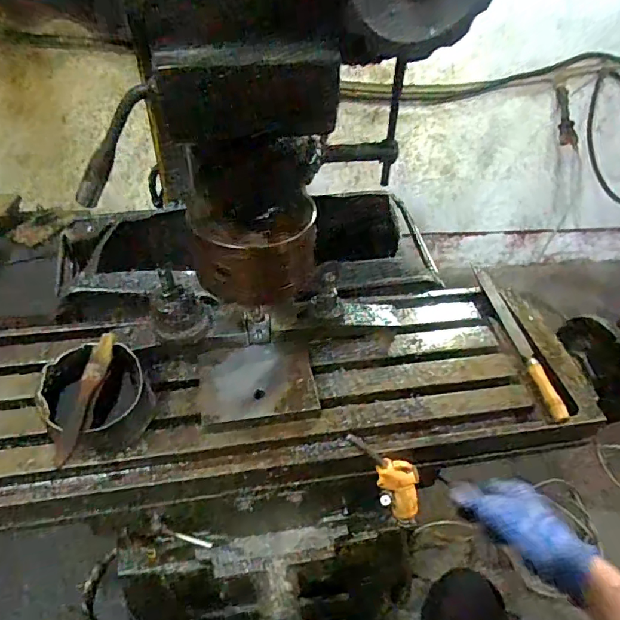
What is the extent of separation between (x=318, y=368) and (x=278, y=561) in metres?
0.25

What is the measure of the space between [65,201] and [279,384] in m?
1.44

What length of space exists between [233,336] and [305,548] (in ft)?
0.93

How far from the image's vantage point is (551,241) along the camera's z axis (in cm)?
214.7

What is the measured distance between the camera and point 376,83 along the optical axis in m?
1.52

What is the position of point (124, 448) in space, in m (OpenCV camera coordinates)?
(-0.191, 0.142, 0.491)

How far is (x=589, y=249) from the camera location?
2185mm

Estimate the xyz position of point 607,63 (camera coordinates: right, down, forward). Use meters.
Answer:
(0.946, -0.785, 1.515)

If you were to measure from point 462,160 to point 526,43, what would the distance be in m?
0.42

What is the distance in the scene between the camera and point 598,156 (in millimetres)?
1834

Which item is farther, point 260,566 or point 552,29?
point 552,29

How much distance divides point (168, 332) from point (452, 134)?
151.5 centimetres

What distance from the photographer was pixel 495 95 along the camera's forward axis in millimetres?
1634

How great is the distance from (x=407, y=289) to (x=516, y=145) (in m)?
1.38

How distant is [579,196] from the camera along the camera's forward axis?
1.96 metres

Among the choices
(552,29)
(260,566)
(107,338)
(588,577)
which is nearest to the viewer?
(588,577)

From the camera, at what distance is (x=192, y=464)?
0.50 meters

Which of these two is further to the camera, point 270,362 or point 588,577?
point 270,362

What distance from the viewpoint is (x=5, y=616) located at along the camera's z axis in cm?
109.3

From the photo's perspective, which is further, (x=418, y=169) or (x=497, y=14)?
(x=418, y=169)

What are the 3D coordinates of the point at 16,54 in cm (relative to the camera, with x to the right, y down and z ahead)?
(-84.1, -73.2, 136.6)

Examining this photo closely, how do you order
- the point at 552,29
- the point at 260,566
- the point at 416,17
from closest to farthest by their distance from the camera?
the point at 416,17 < the point at 260,566 < the point at 552,29

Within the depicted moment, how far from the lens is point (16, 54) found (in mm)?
1366
